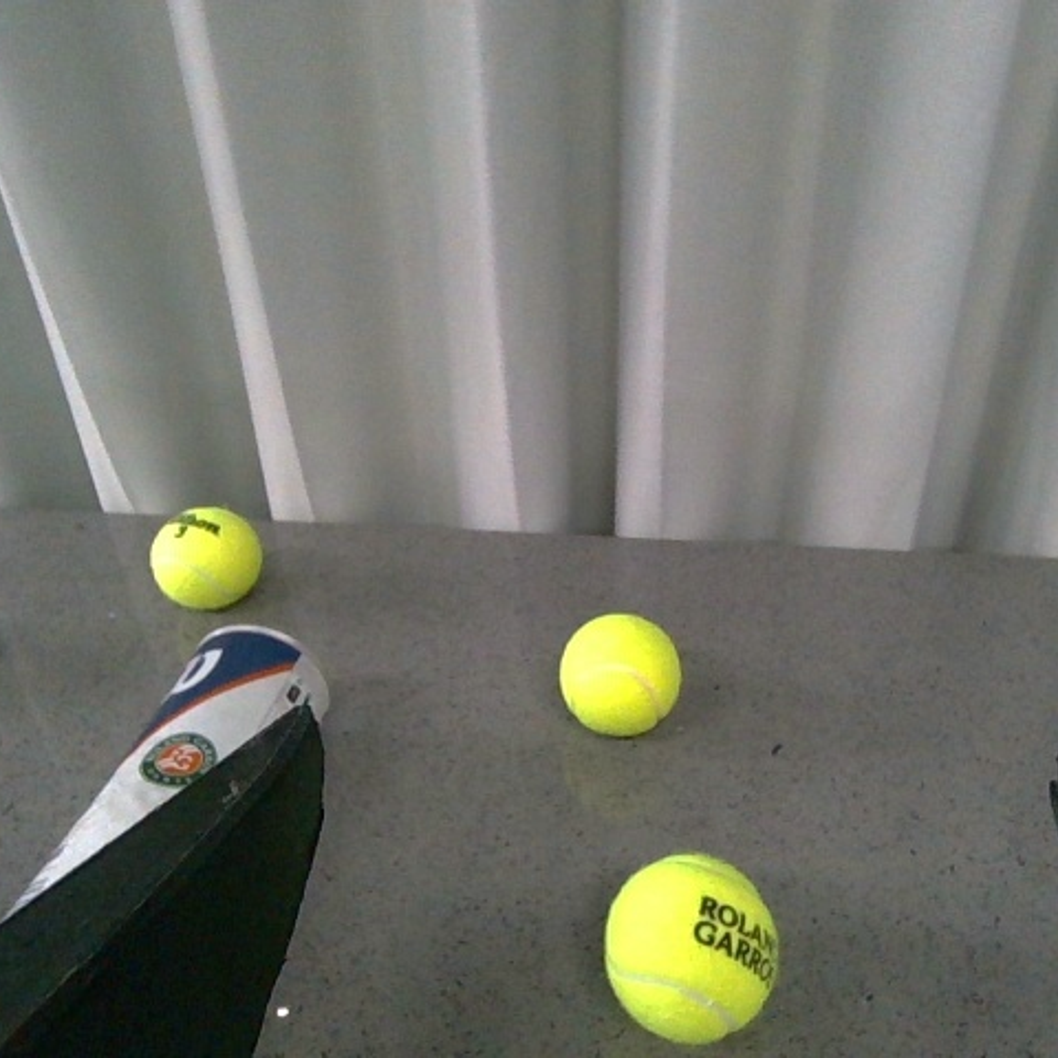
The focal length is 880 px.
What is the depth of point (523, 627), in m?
0.593
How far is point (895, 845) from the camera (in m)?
0.435
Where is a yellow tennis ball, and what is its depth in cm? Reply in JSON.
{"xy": [693, 935], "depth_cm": 32.0}
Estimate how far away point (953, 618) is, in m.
0.608
